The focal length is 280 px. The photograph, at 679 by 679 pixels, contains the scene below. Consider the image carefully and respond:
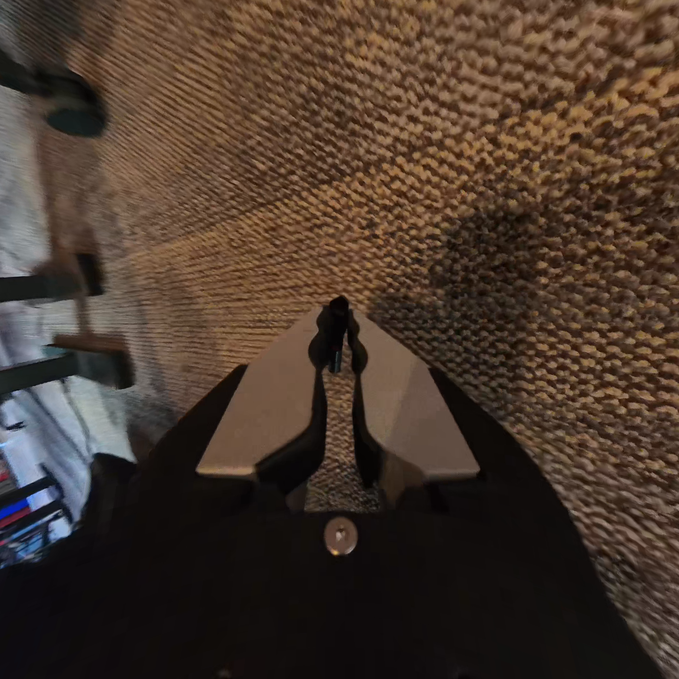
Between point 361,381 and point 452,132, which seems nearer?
point 361,381

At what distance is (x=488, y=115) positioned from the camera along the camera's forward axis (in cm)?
15.2

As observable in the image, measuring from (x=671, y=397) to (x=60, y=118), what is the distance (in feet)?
2.227

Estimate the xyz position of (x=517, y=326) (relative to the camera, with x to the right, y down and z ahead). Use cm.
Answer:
(10.6, -0.8, 17.1)

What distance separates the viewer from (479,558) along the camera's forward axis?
47mm

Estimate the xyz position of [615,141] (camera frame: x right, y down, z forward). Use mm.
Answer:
(127, -91, 131)

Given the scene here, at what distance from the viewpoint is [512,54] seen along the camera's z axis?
14.3 centimetres

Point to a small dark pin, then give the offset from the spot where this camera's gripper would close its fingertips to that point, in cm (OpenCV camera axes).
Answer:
(337,330), offset (0.0, 1.0, -1.7)

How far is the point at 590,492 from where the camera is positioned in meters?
0.171

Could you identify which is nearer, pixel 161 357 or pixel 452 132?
pixel 452 132

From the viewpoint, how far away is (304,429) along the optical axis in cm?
7.3

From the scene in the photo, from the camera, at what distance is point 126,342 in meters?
0.563

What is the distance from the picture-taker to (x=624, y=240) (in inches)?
5.35

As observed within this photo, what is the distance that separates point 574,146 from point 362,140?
0.126 metres

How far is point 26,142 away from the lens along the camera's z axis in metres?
0.556

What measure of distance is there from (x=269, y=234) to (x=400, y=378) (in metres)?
0.237

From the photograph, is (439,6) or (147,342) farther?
(147,342)
